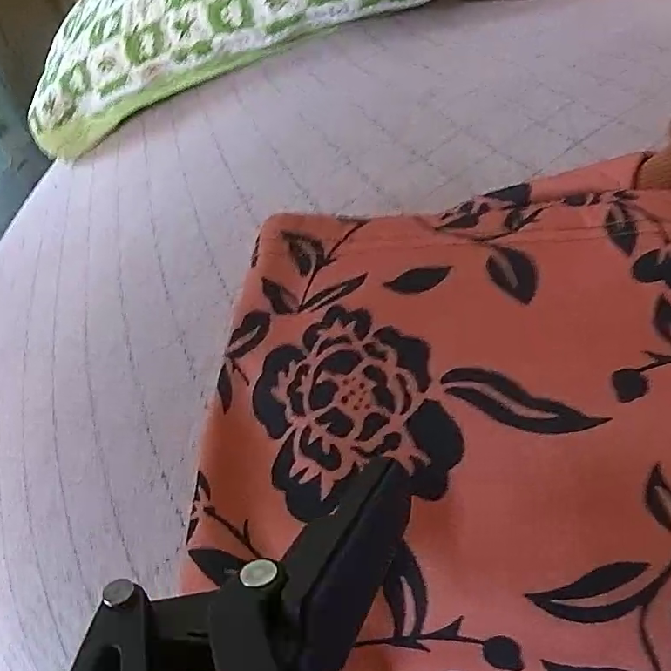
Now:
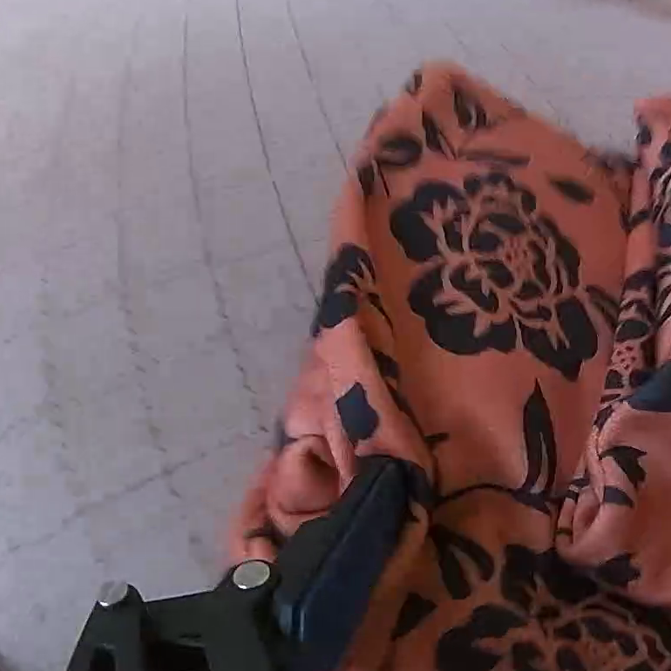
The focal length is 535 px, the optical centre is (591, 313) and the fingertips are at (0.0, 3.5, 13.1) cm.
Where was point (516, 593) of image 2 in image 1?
out of view
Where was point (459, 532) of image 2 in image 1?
out of view
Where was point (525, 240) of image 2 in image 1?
[361, 370]
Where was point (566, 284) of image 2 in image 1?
[415, 391]
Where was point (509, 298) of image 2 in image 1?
[351, 445]
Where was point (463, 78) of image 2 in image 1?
[295, 223]
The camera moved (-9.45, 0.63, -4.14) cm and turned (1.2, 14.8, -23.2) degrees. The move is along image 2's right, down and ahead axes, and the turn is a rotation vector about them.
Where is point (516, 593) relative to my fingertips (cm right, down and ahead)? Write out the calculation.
In image 1: out of view, so can't triangulate
Estimated depth: about 12.5 cm
Right of the camera: about -2.0 cm
Down from the camera: about 7.3 cm
From the fingertips = (right, down, depth) - fingertips = (-2.0, 7.3, 12.5) - (0.0, 3.5, 13.1) = (-2.0, 3.8, -0.6) cm
Would the fingertips close on that exact spot? no
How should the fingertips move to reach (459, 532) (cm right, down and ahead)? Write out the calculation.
In image 1: out of view, so can't triangulate
Estimated depth: about 12.8 cm
Right of the camera: about -3.4 cm
Down from the camera: about 5.7 cm
From the fingertips = (right, down, depth) - fingertips = (-3.4, 5.7, 12.8) - (0.0, 3.5, 13.1) = (-3.4, 2.2, -0.3) cm
Would the fingertips close on that exact spot? no
